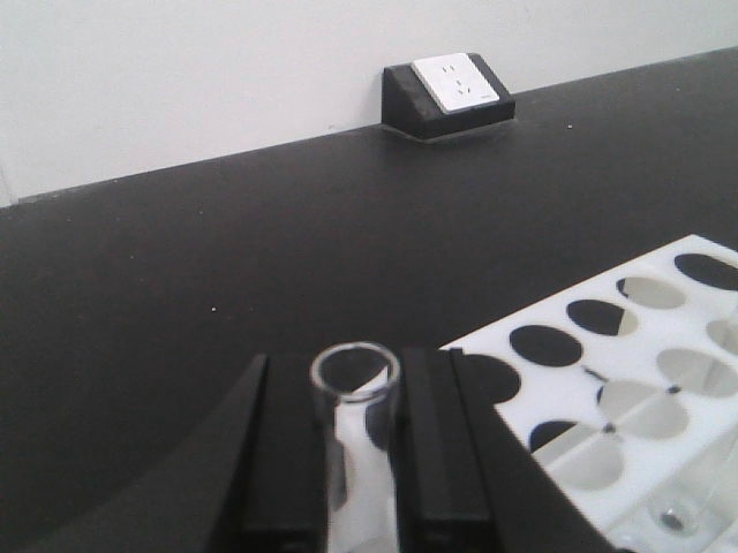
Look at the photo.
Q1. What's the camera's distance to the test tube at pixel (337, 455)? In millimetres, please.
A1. 98 mm

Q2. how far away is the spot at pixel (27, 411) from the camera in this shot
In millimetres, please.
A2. 297 mm

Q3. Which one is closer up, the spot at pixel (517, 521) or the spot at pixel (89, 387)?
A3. The spot at pixel (517, 521)

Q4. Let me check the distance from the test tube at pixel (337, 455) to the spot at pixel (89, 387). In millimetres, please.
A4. 260 mm

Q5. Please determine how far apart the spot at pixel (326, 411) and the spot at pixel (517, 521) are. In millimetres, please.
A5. 37 mm

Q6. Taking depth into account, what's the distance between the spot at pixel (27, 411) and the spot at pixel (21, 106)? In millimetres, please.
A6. 324 mm

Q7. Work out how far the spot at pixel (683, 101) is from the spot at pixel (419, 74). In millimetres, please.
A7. 376 mm

